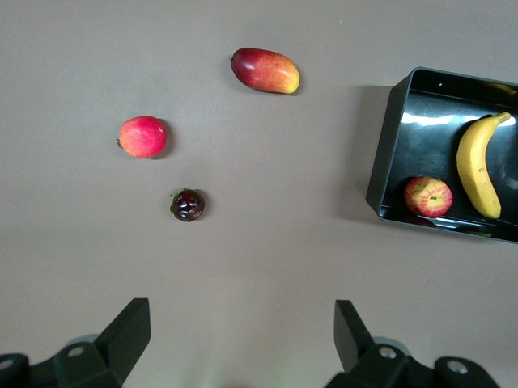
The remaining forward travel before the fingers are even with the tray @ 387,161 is 360 millimeters.
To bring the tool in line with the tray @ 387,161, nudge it right.
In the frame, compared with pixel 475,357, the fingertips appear higher.
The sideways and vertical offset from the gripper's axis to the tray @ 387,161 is 216 millimeters to the right and 91 millimeters up.
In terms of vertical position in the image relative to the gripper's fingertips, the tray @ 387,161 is further up.
